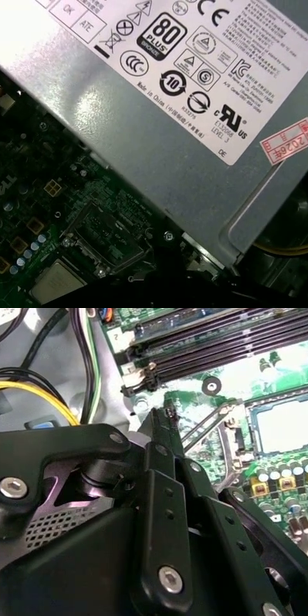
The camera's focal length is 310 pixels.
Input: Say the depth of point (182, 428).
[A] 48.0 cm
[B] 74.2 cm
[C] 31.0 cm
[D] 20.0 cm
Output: D
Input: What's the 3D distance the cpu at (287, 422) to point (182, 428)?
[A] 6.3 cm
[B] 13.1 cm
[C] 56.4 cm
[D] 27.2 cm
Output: A
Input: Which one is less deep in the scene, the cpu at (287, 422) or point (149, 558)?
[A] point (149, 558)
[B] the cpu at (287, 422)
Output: A
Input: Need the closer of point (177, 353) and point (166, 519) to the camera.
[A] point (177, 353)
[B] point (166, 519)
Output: B
